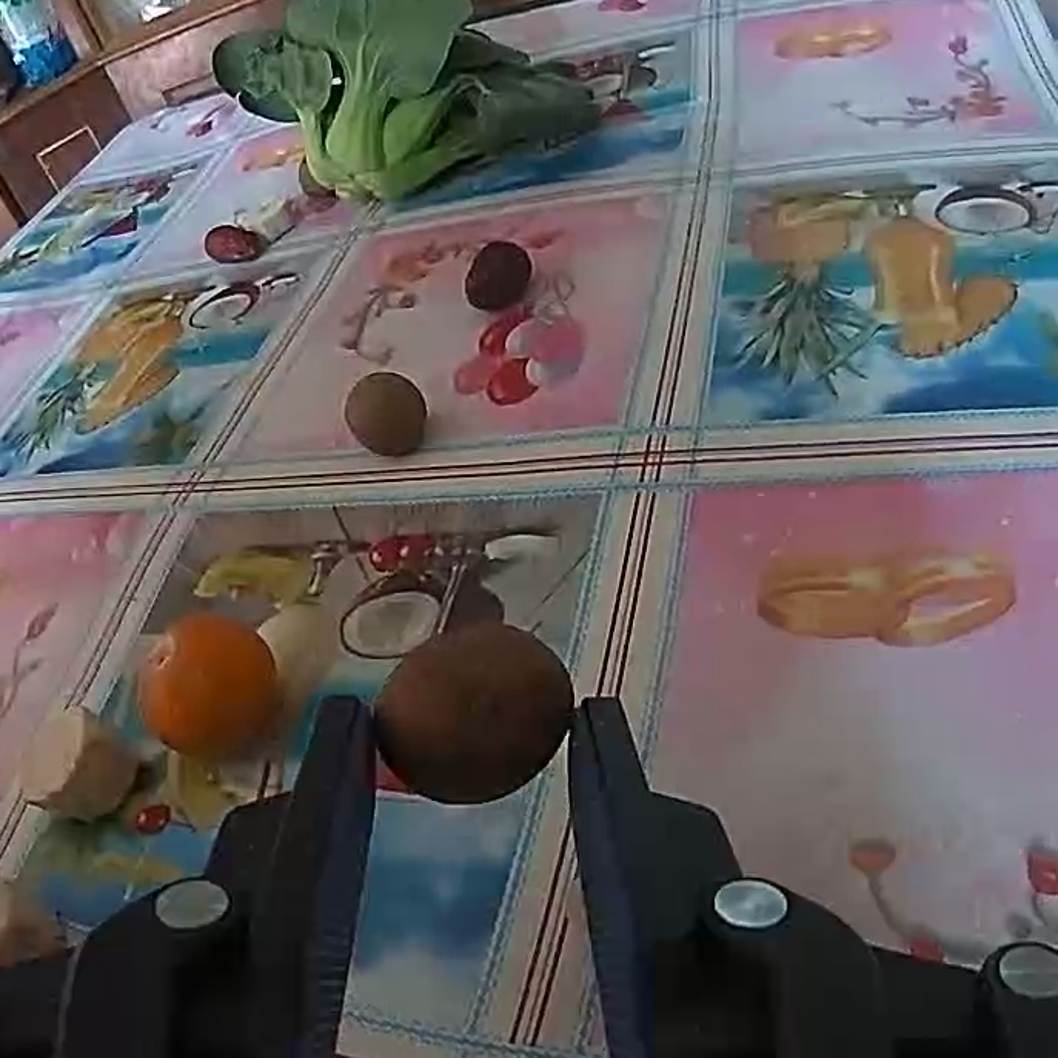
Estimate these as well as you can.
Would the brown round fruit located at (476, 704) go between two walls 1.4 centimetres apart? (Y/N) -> N
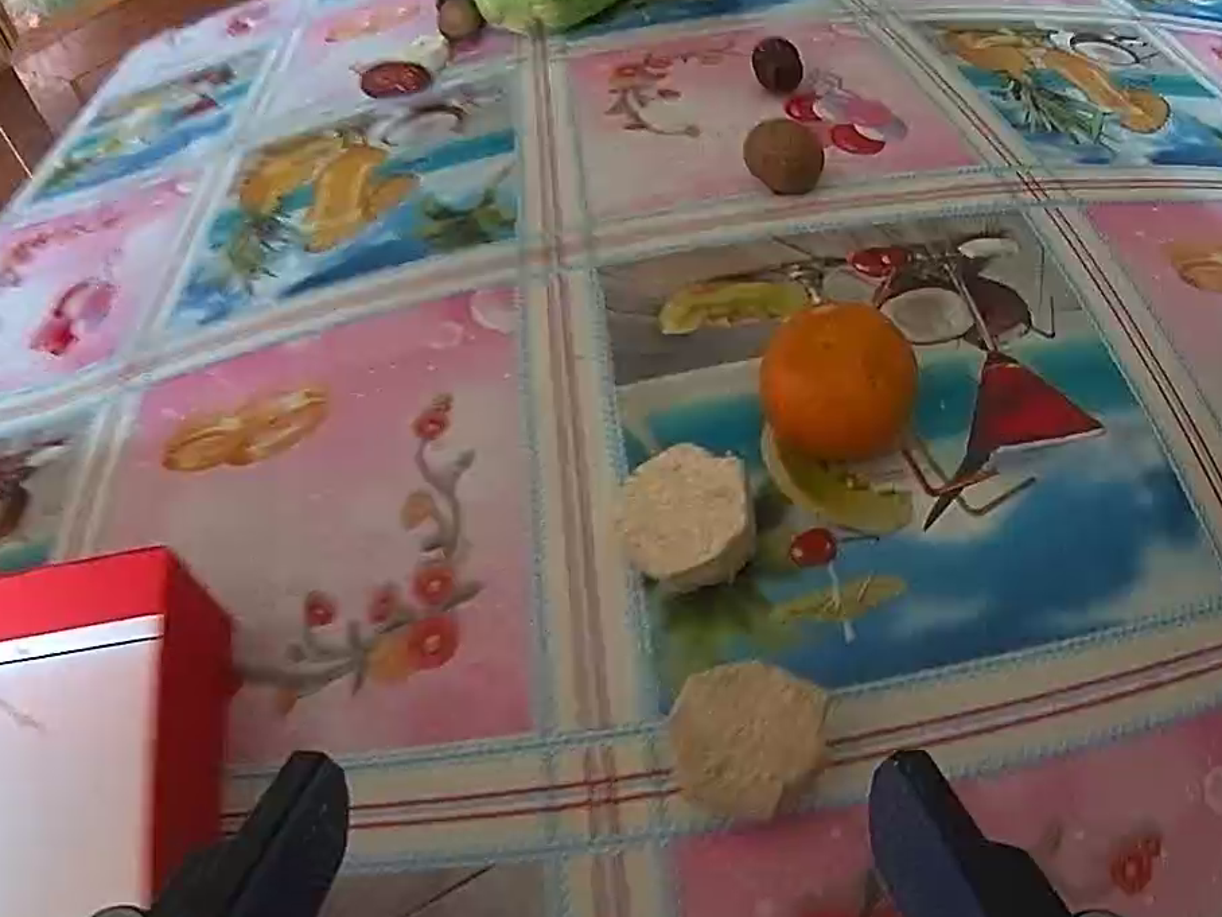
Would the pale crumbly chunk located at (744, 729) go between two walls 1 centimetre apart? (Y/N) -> N
